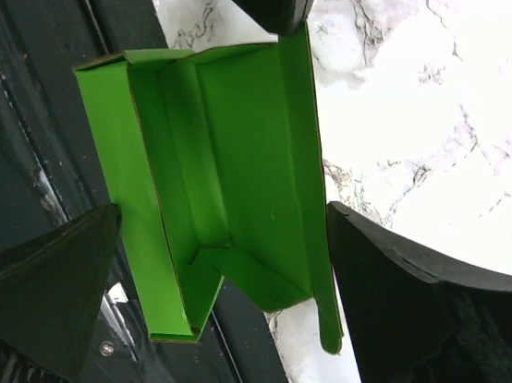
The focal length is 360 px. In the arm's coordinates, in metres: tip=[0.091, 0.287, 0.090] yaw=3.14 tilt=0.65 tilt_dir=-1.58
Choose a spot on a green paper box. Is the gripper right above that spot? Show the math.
Green paper box: pixel (206, 136)
Going straight down, the gripper lands at: (224, 171)
Error right in the image ≈ -0.010 m
Error up in the image ≈ 0.022 m
Image right, in the arm's axes = (cos(yaw), sin(yaw)) = (cos(3.14), sin(3.14)) = (-1.000, 0.002)
Image up, in the arm's axes = (-sin(yaw), cos(yaw)) = (-0.002, -1.000)
Move = error right * image right + error up * image up = -0.010 * (-1.000, 0.002) + 0.022 * (-0.002, -1.000) = (0.010, -0.022) m
Target = tip + move = (0.091, 0.287) + (0.010, -0.022) = (0.101, 0.265) m
Length of the move = sqrt(0.010^2 + (-0.022)^2) = 0.024 m
Lined up (within 0.02 m)? 0.024 >= 0.02, so no
